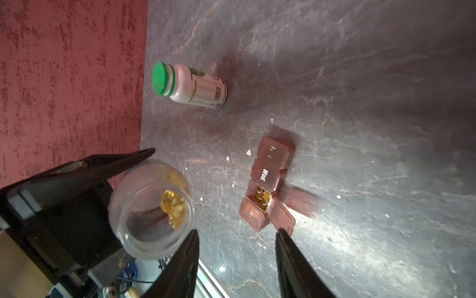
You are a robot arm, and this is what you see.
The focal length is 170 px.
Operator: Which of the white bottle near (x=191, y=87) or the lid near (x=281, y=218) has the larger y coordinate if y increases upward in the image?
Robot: the white bottle
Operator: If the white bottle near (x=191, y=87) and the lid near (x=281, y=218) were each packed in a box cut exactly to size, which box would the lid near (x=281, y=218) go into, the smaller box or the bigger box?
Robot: the smaller box
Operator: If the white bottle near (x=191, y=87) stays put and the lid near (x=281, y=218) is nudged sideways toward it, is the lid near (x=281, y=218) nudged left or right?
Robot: left
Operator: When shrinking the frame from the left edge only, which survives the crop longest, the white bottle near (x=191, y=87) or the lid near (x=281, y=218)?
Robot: the lid
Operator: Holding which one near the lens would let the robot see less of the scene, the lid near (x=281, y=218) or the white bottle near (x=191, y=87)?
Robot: the white bottle
